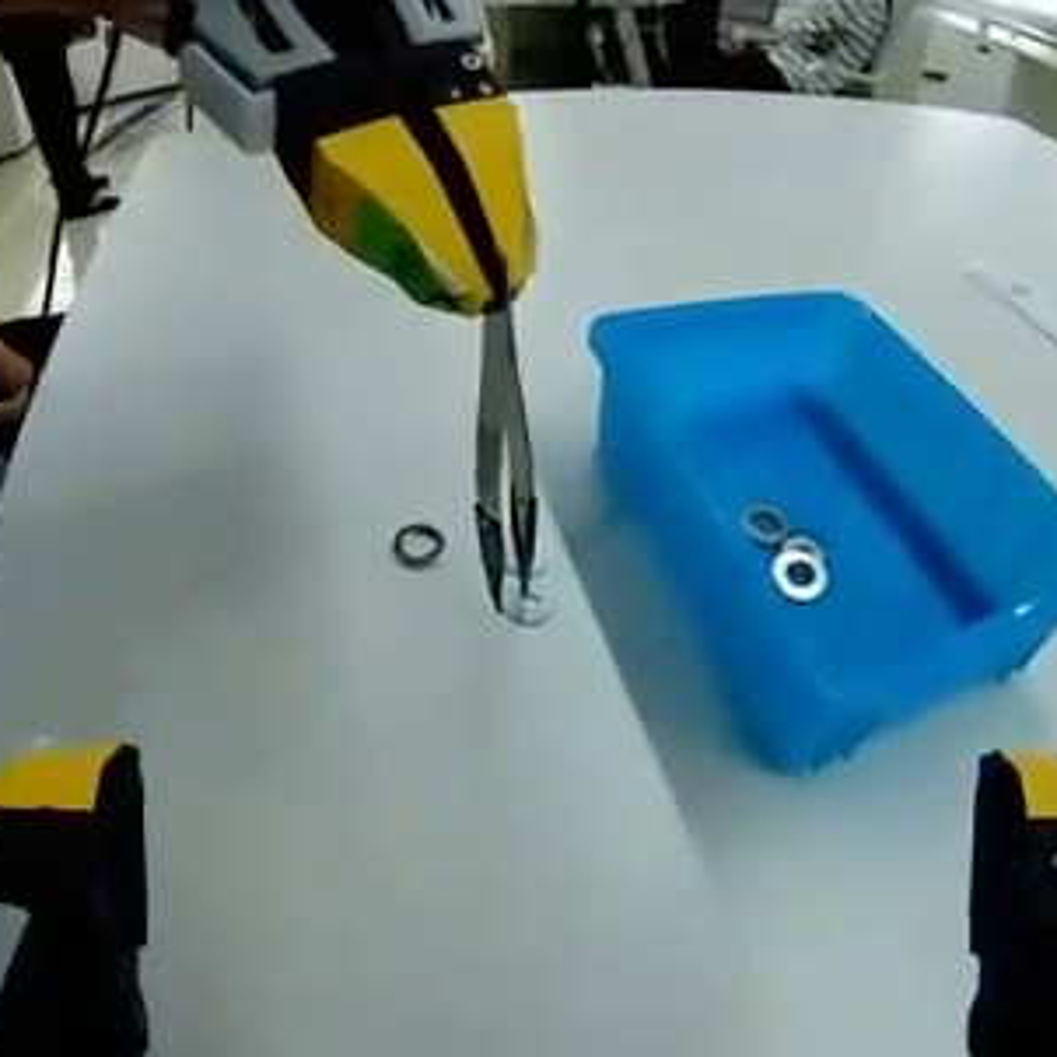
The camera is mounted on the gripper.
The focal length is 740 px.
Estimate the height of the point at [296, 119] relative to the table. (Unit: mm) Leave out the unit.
149
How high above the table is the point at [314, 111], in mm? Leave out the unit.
150
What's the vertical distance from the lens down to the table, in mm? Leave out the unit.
191
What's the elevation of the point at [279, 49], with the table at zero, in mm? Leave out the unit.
162
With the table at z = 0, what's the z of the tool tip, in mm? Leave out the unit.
64
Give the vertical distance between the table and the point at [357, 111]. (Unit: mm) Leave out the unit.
149
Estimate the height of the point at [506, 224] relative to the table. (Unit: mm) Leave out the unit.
126
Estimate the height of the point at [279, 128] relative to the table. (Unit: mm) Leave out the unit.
146
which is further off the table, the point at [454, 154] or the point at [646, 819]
point at [454, 154]
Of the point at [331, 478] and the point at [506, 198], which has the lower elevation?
point at [331, 478]
